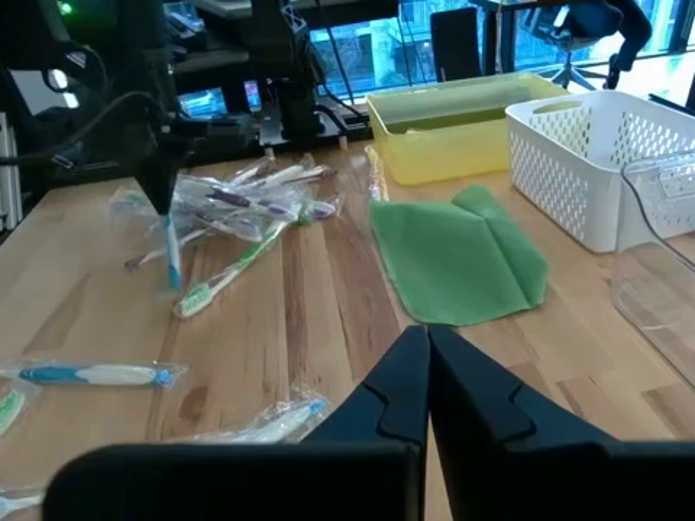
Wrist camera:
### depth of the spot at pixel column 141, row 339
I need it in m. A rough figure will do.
0.39

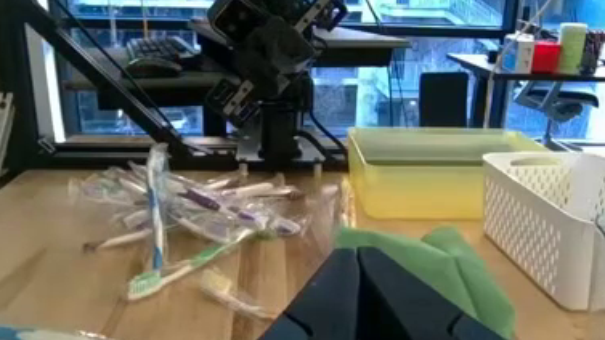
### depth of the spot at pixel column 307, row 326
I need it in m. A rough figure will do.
0.07

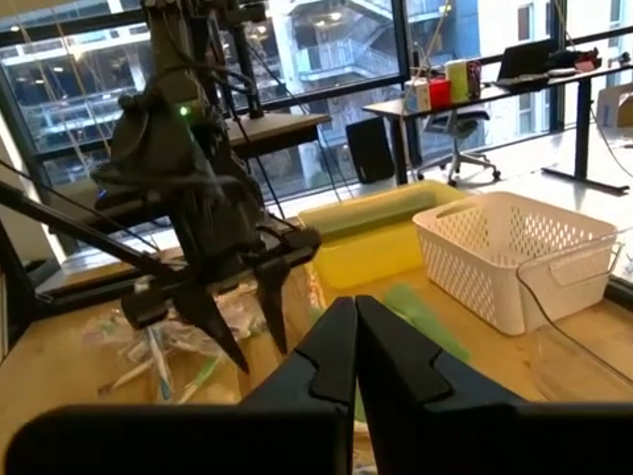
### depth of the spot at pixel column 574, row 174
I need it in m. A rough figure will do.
3.13

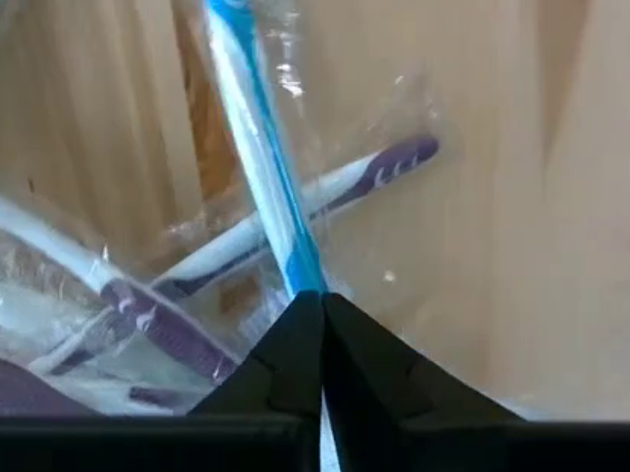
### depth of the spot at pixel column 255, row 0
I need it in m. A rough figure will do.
0.14

